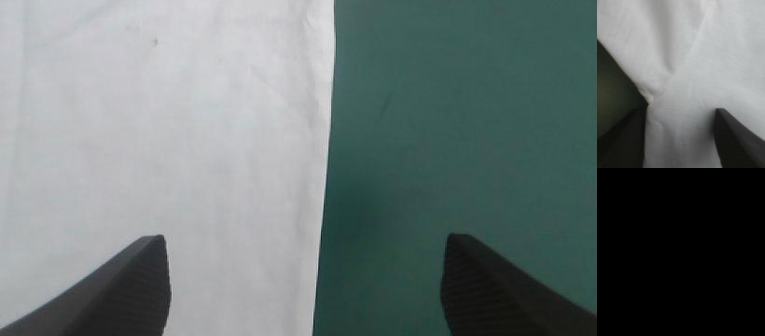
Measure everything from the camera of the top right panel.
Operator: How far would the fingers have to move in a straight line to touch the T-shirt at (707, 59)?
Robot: 4.6 cm.
